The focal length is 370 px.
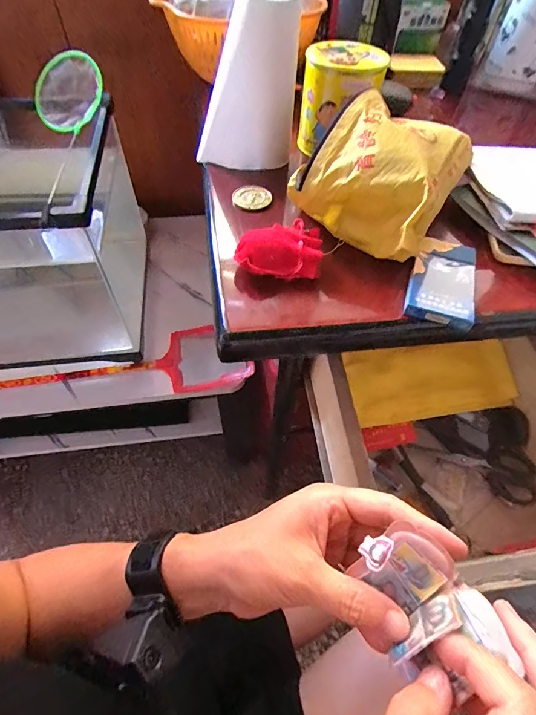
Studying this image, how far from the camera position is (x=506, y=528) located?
0.424 meters

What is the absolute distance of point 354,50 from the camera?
1.387 ft

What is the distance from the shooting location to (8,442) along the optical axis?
0.864m

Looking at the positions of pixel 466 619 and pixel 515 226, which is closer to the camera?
pixel 466 619

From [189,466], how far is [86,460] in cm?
27.6

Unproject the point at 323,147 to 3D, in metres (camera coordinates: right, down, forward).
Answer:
(0.050, -0.187, 0.334)

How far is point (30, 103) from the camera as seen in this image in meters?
0.565

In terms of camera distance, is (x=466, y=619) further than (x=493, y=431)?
No

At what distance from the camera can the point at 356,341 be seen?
0.340m

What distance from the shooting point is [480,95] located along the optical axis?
0.646 metres

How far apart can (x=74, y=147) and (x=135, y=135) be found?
0.435 m

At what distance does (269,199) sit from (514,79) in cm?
51.1

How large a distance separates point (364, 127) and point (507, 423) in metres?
0.381

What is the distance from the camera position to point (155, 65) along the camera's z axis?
2.772ft

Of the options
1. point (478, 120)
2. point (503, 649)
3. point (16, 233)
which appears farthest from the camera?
point (478, 120)

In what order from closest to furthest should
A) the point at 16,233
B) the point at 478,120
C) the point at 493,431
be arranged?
the point at 16,233
the point at 493,431
the point at 478,120

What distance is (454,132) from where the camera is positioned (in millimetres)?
371

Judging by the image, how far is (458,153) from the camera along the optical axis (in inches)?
14.32

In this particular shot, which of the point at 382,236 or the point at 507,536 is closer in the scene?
the point at 382,236

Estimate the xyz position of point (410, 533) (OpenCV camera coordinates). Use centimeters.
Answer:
(8.3, 10.2, 21.7)

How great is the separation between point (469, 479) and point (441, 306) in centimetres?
23.6

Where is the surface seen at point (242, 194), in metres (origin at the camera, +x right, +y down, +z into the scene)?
(-0.028, -0.181, 0.415)

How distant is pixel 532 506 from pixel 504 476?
4.3 cm
